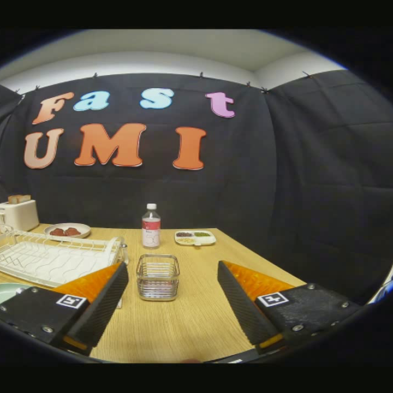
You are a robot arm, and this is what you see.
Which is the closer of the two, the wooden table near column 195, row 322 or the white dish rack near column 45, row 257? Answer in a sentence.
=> In this photo, of the wooden table near column 195, row 322 and the white dish rack near column 45, row 257, the one closer to the camera is the wooden table.
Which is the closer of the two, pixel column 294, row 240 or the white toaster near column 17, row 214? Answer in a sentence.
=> In this photo, of pixel column 294, row 240 and the white toaster near column 17, row 214, the one closer to the camera is the white toaster near column 17, row 214.
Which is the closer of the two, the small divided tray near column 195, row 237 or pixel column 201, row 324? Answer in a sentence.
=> In this photo, of the small divided tray near column 195, row 237 and pixel column 201, row 324, the one closer to the camera is pixel column 201, row 324.
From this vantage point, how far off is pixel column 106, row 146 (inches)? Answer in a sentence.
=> Pixel column 106, row 146 sits 29.8 in from the camera.
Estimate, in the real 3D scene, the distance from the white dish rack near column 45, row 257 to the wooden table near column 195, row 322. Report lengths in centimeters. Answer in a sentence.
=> Taking depth into account, the white dish rack near column 45, row 257 and the wooden table near column 195, row 322 are 44.6 cm apart.
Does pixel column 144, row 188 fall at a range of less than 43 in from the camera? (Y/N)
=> Y
